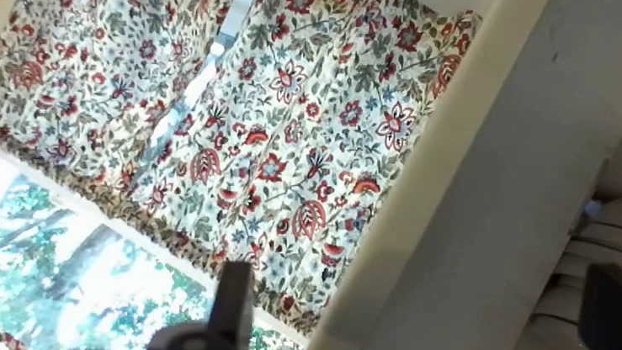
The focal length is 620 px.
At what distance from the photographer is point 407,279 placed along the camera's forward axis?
0.17 metres

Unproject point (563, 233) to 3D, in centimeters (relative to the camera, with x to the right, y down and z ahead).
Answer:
(18.6, 4.3, 45.4)

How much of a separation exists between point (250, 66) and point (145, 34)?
0.788 ft

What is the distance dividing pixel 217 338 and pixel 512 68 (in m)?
0.11

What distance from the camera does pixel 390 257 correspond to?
166 millimetres

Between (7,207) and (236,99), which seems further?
(7,207)

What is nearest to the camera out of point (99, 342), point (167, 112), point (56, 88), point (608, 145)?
point (608, 145)

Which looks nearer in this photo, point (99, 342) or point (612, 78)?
point (612, 78)

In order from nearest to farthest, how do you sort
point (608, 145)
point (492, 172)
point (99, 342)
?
point (492, 172) → point (608, 145) → point (99, 342)

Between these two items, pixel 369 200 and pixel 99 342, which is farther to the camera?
pixel 99 342

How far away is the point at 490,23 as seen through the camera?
0.18 m

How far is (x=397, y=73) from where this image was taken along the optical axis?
2.934 ft

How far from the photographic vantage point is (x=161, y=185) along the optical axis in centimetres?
99.9

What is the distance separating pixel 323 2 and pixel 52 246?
60.5 centimetres

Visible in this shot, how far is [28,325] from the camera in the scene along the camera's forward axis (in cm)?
100.2

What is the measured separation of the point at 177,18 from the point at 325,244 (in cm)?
51.0

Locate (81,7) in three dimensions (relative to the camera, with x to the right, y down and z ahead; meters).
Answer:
(-0.417, -0.303, 1.137)

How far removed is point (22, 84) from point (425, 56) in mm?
736

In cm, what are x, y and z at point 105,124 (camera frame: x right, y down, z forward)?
(-35.5, -8.6, 107.2)

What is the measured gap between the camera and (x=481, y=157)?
0.602ft

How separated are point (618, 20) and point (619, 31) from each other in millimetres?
14

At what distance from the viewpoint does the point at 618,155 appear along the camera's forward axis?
0.57m

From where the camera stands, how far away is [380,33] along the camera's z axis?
0.89 meters
